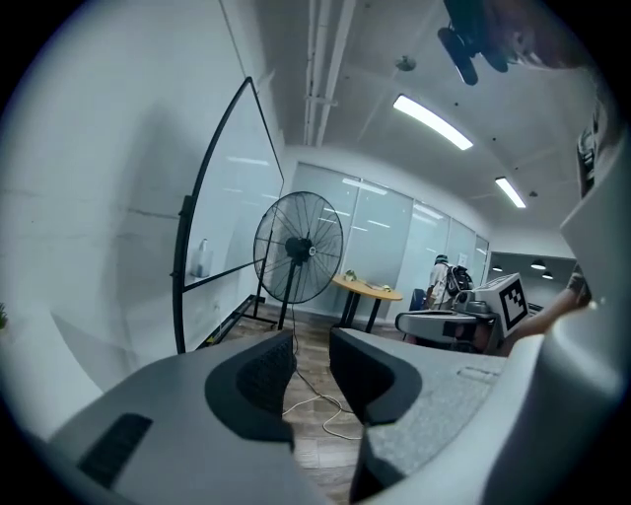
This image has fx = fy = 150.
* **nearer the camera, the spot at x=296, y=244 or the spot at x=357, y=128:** The spot at x=296, y=244.
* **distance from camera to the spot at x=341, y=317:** 2.48 meters.
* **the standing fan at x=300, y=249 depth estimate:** 1.06 meters.
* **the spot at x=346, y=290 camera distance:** 2.47 meters.
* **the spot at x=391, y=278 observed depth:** 2.58 meters.
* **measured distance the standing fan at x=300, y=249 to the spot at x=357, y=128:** 2.78 meters.
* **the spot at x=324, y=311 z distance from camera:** 2.45 meters.
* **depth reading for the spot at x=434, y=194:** 2.54 meters.
